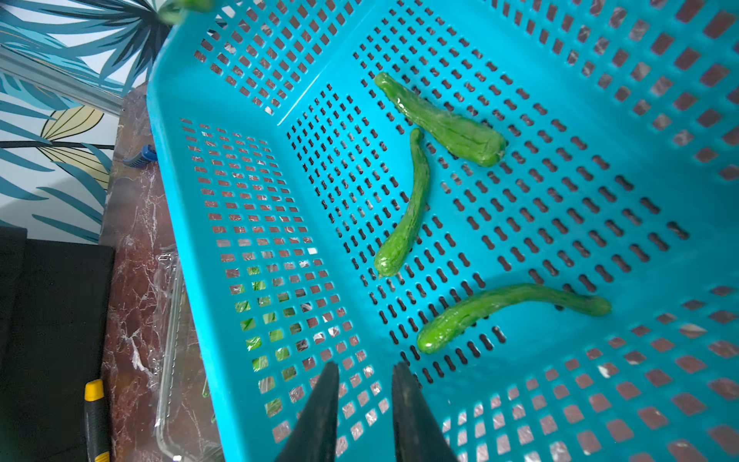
the teal basket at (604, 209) forward distance from tips along the gripper's pointing direction (mm): 72
the green pepper at (470, 140) approach depth from the gripper tips (mm): 112
horizontal and vertical fingertip correction for the teal basket (mm): 133 right and 32 up
Cam view up-or-down from the gripper axis for the green pepper at (470, 140): up
